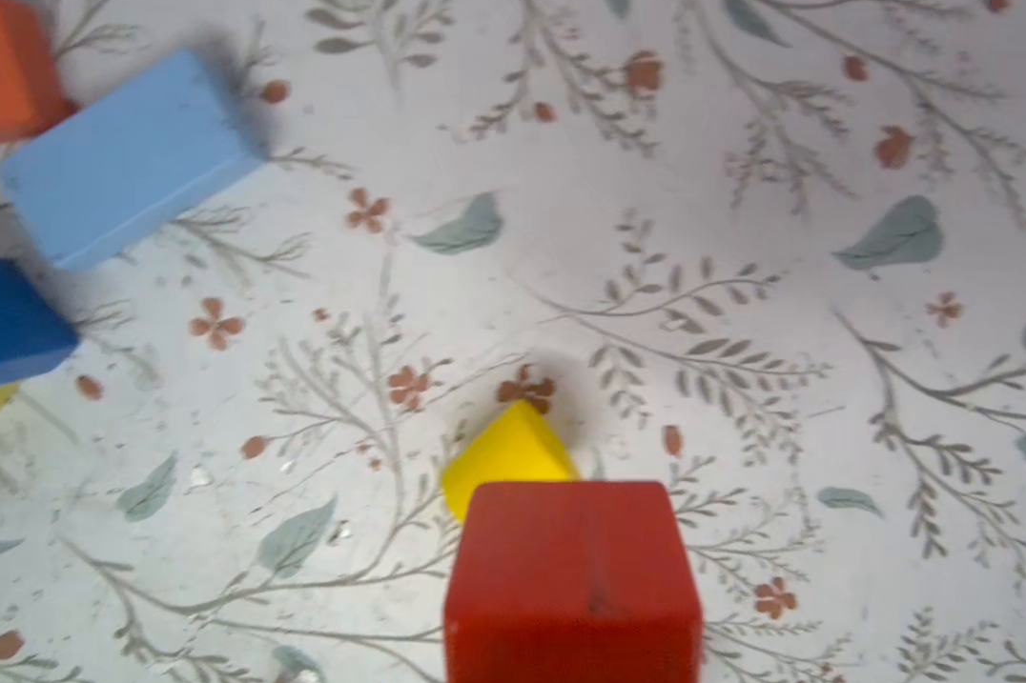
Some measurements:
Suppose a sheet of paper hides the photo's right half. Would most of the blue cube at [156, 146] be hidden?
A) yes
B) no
B
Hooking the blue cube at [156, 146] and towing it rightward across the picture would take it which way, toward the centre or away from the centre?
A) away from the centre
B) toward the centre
B
